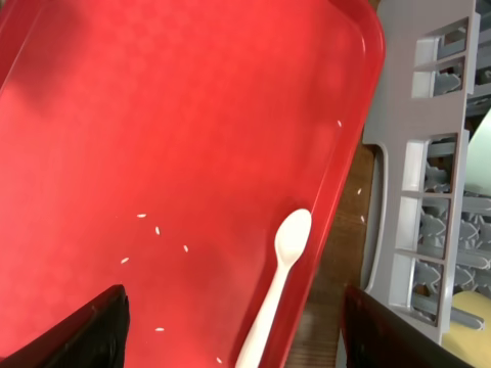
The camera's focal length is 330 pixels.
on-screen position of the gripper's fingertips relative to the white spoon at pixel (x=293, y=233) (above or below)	below
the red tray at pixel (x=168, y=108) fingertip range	20.7 cm
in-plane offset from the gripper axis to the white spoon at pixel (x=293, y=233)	right by 5.1 cm, then down by 10.2 cm
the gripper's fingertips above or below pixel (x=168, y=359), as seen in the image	above
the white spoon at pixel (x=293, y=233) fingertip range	21.6 cm
